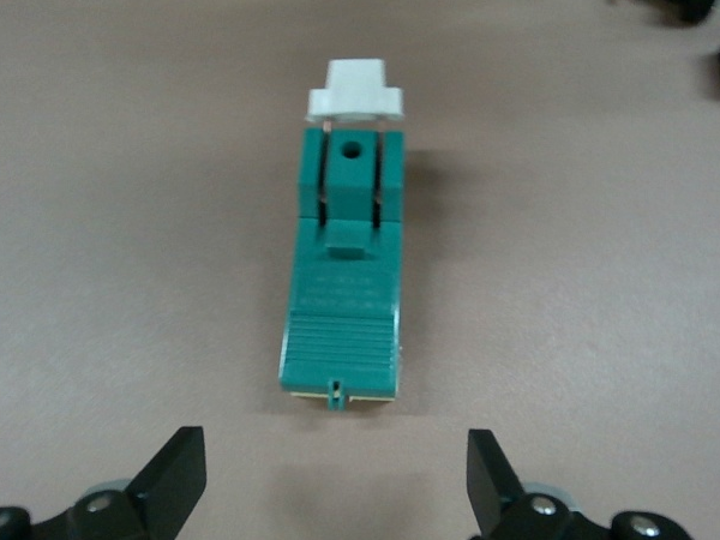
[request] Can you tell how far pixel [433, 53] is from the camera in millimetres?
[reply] 268 millimetres.
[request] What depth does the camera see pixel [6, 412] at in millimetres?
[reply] 191 millimetres.
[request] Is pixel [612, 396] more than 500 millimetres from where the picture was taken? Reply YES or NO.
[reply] NO.
